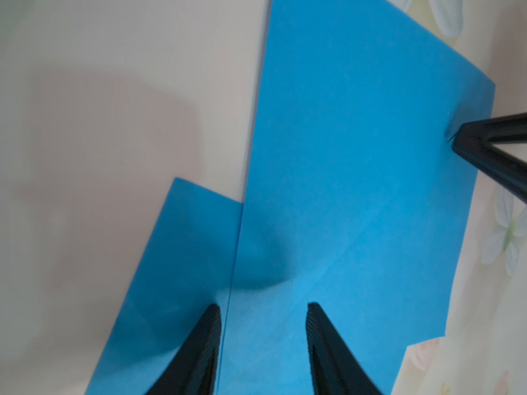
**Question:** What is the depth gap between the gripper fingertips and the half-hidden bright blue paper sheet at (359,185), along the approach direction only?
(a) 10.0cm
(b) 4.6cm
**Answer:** (b)

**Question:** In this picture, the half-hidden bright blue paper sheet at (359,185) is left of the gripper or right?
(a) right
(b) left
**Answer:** (a)

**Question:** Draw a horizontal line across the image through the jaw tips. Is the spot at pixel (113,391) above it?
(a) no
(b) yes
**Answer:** (a)

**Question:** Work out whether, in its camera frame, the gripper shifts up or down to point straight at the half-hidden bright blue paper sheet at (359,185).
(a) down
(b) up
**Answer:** (b)

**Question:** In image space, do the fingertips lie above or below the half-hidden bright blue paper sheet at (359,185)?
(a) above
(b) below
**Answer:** (b)

